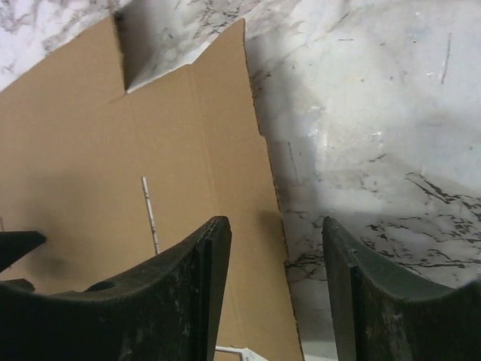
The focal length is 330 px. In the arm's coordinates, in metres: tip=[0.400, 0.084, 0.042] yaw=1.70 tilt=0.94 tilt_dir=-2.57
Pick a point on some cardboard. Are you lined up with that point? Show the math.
Cardboard: pixel (71, 137)
Where the gripper would land, going straight down: (303, 215)
Gap right in the picture ≈ -0.219 m
Gap up in the picture ≈ 0.053 m
Picture right, in the arm's axes = (cos(yaw), sin(yaw)) = (cos(1.70), sin(1.70)) = (-0.129, 0.992)
Picture up, in the arm's axes = (-sin(yaw), cos(yaw)) = (-0.992, -0.129)
Move = gap right · picture right + gap up · picture up = -0.219 · (-0.129, 0.992) + 0.053 · (-0.992, -0.129) = (-0.024, -0.224) m
Goal = tip + move = (0.400, 0.084) + (-0.024, -0.224) = (0.376, -0.140) m
Distance to move = √((-0.024)² + (-0.224)²) = 0.225 m
Lined up (within 0.02 m)? 0.225 ≥ 0.02, so no
